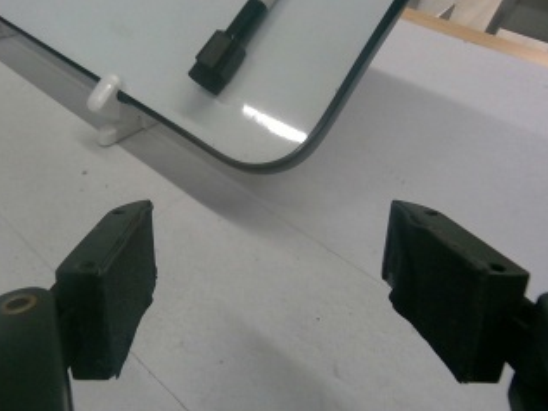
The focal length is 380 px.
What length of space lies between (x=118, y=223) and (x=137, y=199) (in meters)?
0.109

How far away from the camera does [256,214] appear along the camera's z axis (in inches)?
7.50

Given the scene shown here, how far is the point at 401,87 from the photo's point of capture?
30.0 centimetres

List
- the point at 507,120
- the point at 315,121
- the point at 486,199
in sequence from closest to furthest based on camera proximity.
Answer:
1. the point at 315,121
2. the point at 486,199
3. the point at 507,120

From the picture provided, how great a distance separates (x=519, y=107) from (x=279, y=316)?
26.1cm

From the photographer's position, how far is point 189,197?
19.2cm

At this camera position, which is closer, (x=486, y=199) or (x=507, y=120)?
(x=486, y=199)

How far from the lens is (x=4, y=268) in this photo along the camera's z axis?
0.152 metres

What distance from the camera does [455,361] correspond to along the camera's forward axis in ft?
0.254

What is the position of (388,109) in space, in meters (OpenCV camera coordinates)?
(0.080, -0.068, 0.274)

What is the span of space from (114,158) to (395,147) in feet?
0.559

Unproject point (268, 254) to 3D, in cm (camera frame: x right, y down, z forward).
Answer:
(-0.3, 2.3, 17.6)

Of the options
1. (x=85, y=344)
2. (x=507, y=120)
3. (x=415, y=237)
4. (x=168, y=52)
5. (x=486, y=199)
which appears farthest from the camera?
(x=507, y=120)

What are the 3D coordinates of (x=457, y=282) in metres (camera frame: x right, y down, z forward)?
(0.035, 0.015, 0.076)

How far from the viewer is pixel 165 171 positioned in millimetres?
202

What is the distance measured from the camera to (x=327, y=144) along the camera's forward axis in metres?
0.238

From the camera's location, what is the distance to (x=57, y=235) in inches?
6.56

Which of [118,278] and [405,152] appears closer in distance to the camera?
[118,278]

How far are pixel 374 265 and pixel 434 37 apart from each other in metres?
0.288

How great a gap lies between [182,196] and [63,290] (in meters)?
0.130

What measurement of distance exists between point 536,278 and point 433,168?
3.12 inches

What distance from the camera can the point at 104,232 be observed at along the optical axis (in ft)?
0.258

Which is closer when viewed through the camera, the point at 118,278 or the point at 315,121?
the point at 118,278
